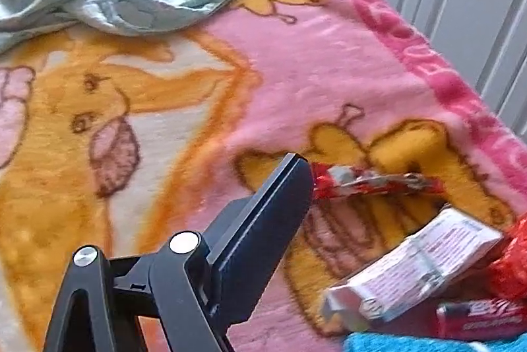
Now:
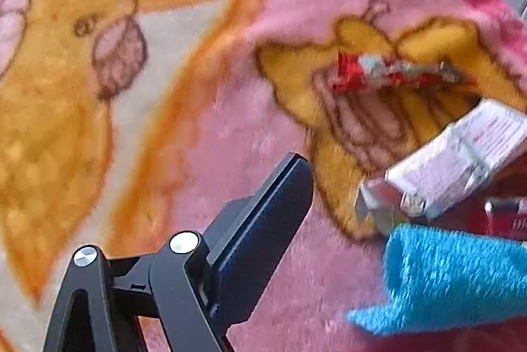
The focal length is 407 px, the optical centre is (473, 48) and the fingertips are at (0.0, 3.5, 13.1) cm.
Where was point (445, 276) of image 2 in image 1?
out of view
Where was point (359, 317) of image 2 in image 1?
out of view
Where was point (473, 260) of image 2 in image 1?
out of view
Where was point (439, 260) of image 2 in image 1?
out of view
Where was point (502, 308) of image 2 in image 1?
out of view
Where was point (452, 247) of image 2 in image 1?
out of view
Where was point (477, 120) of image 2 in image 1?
[436, 230]
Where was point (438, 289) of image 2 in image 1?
out of view
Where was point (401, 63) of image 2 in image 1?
[369, 172]
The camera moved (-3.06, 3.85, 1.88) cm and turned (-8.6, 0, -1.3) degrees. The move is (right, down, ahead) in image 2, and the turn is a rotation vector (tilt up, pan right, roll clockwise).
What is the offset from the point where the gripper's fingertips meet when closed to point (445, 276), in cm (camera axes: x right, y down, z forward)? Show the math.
Match in image 1: out of view, so can't triangulate
Depth by eye ≈ 13.8 cm
Right of the camera ≈ -1.1 cm
Down from the camera ≈ 8.7 cm
From the fingertips = (right, down, depth) − fingertips = (-1.1, 8.7, 13.8) − (0.0, 3.5, 13.1) = (-1.1, 5.2, 0.7) cm
If I closed now, would that point be between the fingertips? no
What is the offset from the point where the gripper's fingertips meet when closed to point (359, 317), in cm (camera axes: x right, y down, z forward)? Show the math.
Match in image 1: out of view, so can't triangulate
Depth by eye ≈ 14.9 cm
Right of the camera ≈ -5.2 cm
Down from the camera ≈ 12.1 cm
From the fingertips = (right, down, depth) − fingertips = (-5.2, 12.1, 14.9) − (0.0, 3.5, 13.1) = (-5.2, 8.6, 1.8) cm
If I closed now, would that point be between the fingertips? no
